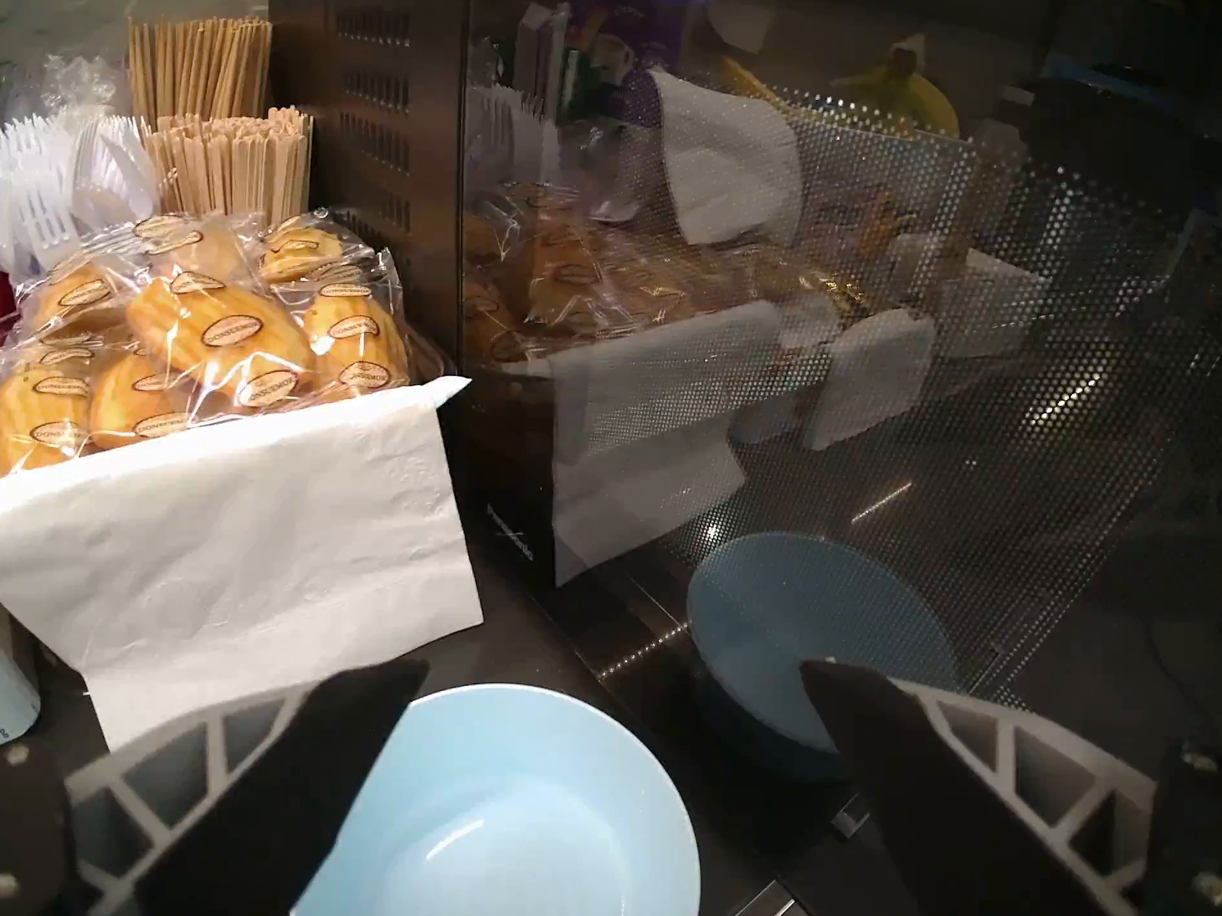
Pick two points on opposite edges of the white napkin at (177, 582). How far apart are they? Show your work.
Real size ≈ 16.4 cm
Edges: (22, 622), (458, 512)
Apparent size = √((458 - 22)² + (622 - 512)²) = 450 px
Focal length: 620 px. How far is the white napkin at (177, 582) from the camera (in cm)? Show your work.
Distance from the camera = focal length · real size / apparent size = 620 · 16.4 / 450 = 22.6 cm
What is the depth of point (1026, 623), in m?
0.14
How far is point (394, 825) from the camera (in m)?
0.21
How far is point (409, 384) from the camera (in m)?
0.28
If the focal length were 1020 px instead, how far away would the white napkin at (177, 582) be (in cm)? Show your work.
Distance from the camera = focal length · real size / apparent size = 1020 · 16.4 / 450 = 37.2 cm
